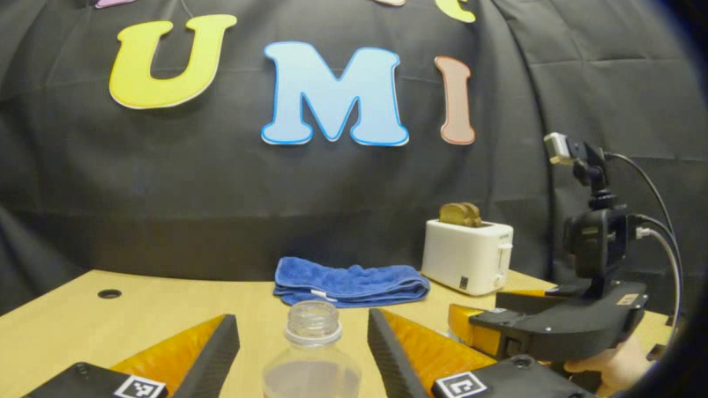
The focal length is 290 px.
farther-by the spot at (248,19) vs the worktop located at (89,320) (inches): 11.8
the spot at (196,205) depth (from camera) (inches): 22.3
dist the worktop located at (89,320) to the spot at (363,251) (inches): 25.1
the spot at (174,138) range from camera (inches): 21.5
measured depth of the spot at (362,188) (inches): 26.7
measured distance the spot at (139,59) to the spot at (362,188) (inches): 28.4
